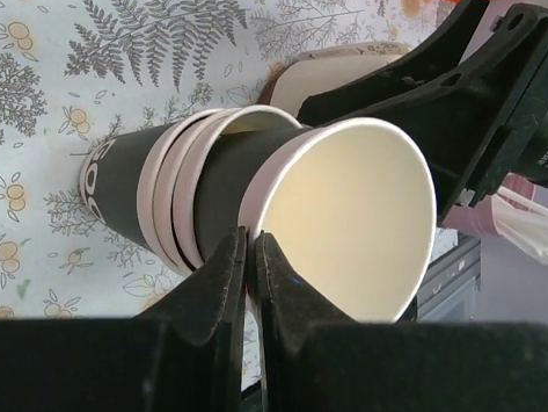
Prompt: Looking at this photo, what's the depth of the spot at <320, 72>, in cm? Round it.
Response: Somewhere near 35 centimeters.

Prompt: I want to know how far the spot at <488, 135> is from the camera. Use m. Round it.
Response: It's roughly 0.20 meters from the lens.

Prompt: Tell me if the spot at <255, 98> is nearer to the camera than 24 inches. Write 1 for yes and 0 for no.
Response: 1

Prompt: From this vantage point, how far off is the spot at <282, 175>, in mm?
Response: Depth: 138 millimeters.

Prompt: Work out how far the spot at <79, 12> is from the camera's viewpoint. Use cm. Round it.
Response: 28 centimeters or so.

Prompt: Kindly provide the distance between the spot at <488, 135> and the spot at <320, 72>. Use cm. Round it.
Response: approx 18 centimeters

